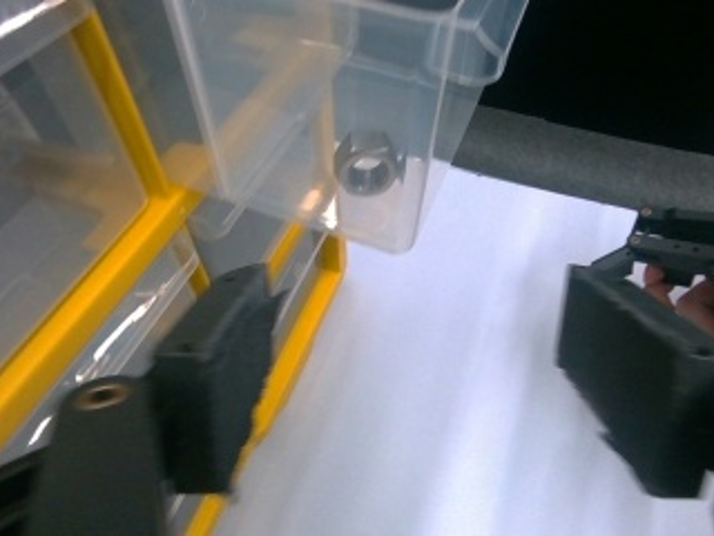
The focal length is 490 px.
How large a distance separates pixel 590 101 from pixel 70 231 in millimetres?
1481

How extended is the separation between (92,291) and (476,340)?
0.294m

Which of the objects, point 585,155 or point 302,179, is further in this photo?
point 585,155

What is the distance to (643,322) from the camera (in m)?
0.076

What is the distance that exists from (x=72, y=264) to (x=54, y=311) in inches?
0.59

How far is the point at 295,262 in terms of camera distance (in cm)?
30.4

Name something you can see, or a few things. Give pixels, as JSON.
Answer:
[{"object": "pulled-out clear drawer", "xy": [393, 110]}]

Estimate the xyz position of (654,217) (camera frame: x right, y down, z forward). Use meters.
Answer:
(0.190, -0.032, 0.300)

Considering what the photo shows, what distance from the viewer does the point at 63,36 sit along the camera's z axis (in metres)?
0.127

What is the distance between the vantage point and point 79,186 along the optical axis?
5.75 inches

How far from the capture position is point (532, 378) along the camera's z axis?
1.191ft

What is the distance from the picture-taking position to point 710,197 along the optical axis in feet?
4.585

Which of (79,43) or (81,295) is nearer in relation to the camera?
(79,43)

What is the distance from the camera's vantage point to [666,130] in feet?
4.332

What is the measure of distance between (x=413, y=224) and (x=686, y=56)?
1360mm

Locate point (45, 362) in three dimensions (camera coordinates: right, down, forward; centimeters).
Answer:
(-8.9, 2.7, 14.1)

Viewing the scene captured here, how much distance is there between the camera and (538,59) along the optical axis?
4.260 ft

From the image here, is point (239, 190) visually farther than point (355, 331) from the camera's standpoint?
No
